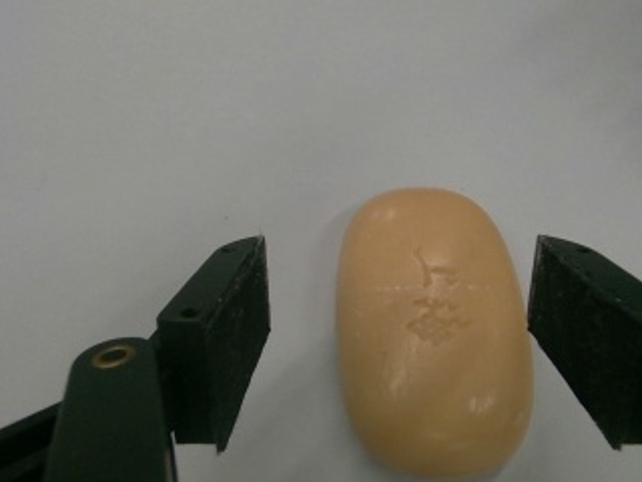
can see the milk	NO
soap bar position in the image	[436, 332]
